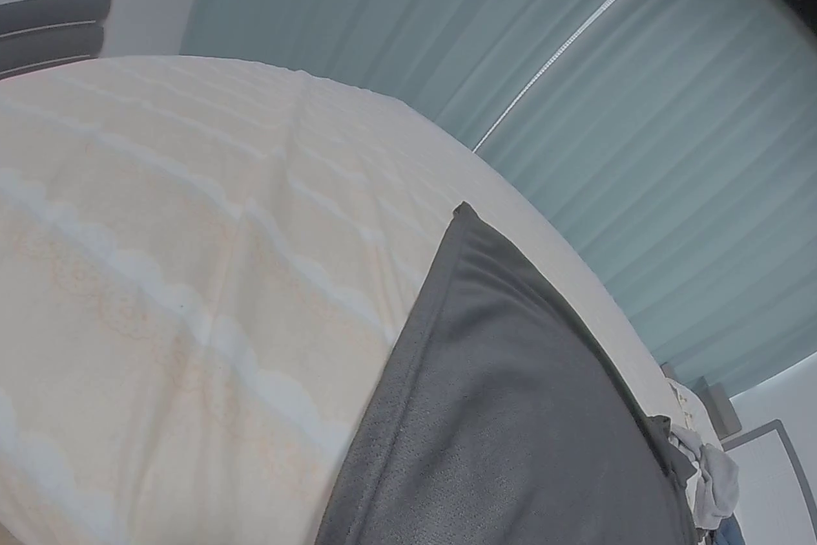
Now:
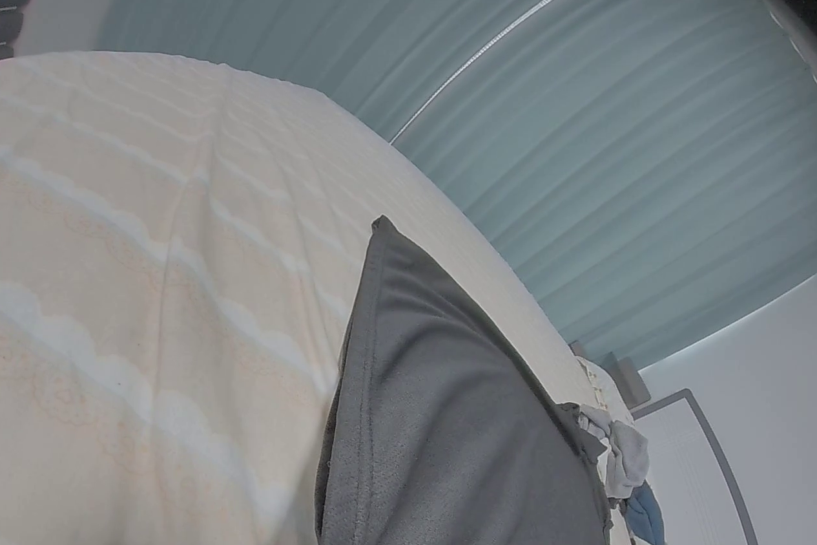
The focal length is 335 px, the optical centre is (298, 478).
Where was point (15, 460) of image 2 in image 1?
[71, 362]
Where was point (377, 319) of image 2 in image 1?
[449, 288]
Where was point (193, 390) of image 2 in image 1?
[256, 322]
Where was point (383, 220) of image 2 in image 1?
[464, 206]
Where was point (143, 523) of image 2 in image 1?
[185, 435]
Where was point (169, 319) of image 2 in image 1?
[239, 261]
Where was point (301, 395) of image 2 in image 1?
[371, 347]
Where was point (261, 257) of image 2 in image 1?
[336, 224]
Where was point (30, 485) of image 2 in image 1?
[80, 385]
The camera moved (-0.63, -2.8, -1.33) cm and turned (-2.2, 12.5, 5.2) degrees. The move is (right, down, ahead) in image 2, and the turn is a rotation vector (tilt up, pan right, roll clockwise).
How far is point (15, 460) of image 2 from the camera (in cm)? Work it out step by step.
Match in image 1: (71, 362)
Lens distortion: too large to triangulate
Estimated depth: about 8.8 cm
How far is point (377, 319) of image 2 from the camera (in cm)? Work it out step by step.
Match in image 1: (449, 288)
Lens distortion: too large to triangulate
Estimated depth: about 21.6 cm
